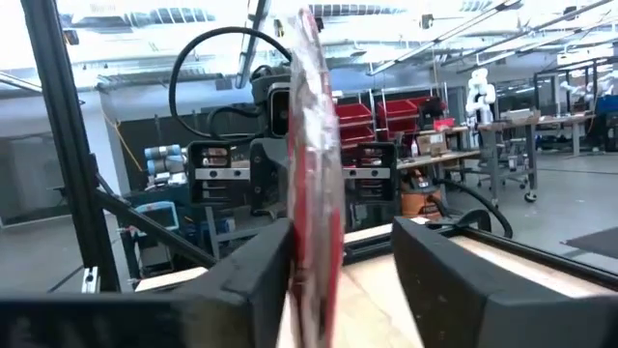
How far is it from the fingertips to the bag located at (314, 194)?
Around 21 mm
